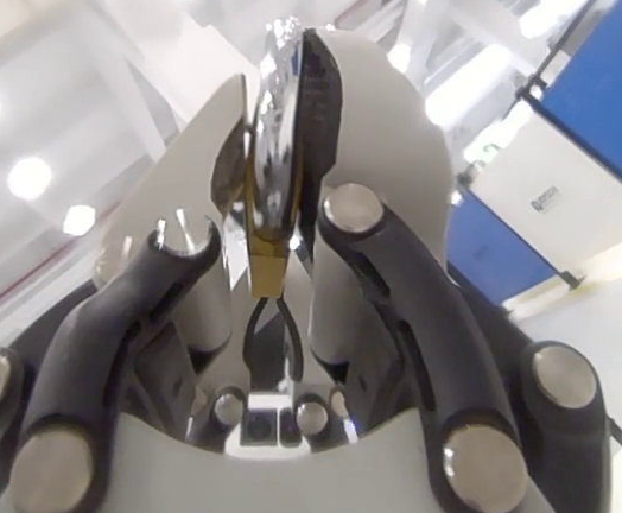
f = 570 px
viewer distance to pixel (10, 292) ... 4.83 m
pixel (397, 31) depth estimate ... 5.03 m
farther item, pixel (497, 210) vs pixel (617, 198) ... Pixel (497, 210)
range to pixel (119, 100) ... 3.71 m
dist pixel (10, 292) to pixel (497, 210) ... 3.89 m
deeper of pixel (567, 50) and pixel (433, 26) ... Pixel (433, 26)
